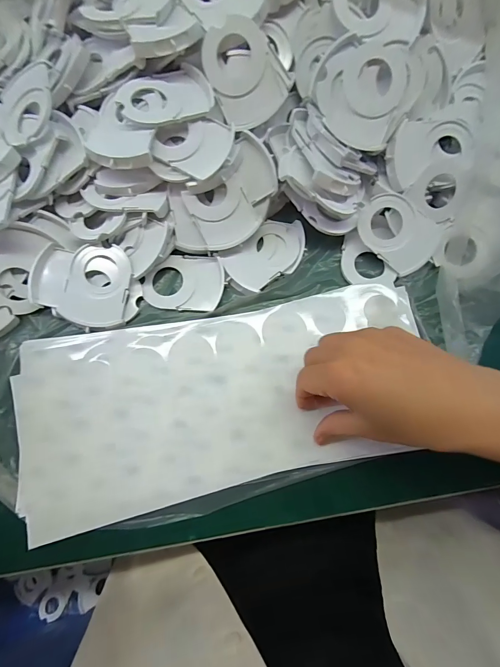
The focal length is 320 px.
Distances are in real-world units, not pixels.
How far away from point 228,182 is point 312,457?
0.252m

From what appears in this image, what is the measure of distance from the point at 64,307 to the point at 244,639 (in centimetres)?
29.9

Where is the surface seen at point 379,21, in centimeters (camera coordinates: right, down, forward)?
(11.3, -27.0, 28.1)

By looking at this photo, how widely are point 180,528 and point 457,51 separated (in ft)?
1.617

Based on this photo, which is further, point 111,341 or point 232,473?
point 111,341

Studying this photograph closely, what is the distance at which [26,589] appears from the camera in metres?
0.707

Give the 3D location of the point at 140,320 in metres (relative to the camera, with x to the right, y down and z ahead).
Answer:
(-0.100, -0.012, 0.298)

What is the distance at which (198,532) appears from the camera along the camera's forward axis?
25.5 cm

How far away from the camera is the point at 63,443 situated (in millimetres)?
264

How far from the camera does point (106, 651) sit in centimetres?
25.5

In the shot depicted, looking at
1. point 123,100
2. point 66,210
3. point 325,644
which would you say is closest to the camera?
point 325,644

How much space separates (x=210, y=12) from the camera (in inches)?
10.91

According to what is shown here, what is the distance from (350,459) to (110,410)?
0.201m

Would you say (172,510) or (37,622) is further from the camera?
(37,622)

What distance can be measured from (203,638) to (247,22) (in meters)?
0.484

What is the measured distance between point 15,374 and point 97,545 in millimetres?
156

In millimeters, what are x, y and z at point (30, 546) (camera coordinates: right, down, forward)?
(-164, 160, 243)

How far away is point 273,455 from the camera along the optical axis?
0.852ft

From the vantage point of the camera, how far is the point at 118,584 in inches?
13.75

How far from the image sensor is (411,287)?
0.993 feet

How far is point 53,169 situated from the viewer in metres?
0.284

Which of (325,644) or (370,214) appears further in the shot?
(370,214)

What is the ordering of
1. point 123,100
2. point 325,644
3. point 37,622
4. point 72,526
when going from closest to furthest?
point 325,644
point 72,526
point 123,100
point 37,622
